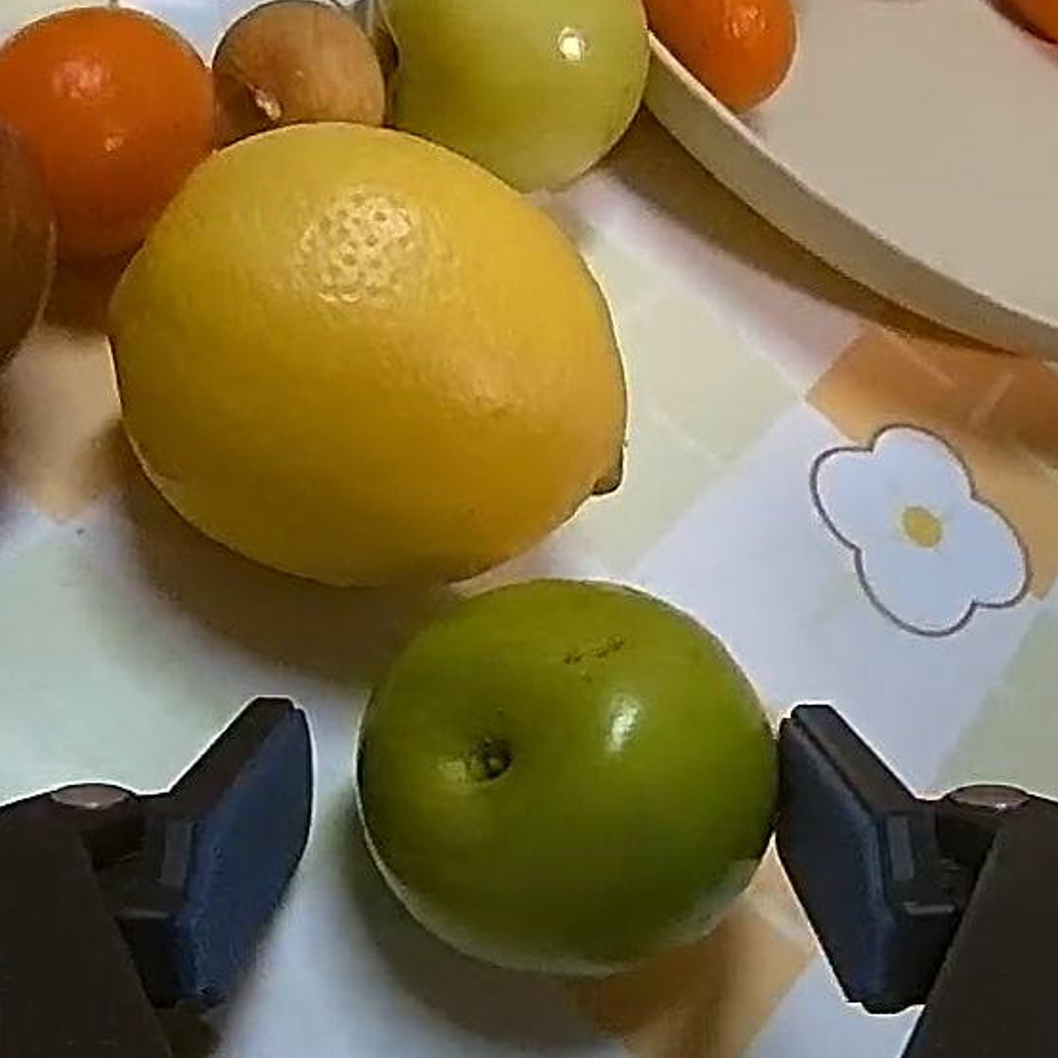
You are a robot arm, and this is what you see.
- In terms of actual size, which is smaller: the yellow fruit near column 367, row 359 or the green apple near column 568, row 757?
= green apple
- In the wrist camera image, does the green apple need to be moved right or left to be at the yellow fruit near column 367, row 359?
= left
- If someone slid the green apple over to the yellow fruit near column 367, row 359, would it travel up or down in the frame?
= up
